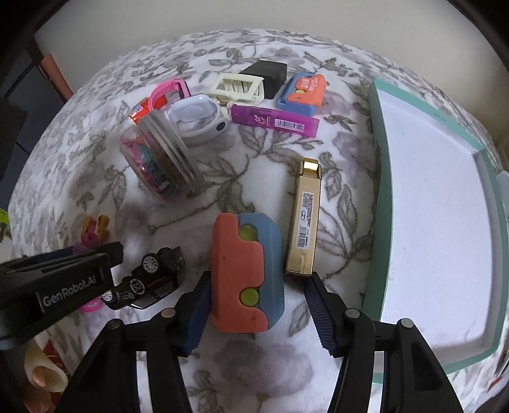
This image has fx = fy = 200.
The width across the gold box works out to 1.7 cm.
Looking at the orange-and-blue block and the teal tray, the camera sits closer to the orange-and-blue block.
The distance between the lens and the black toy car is 10.2 cm.
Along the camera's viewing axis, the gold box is 11.7 cm out.
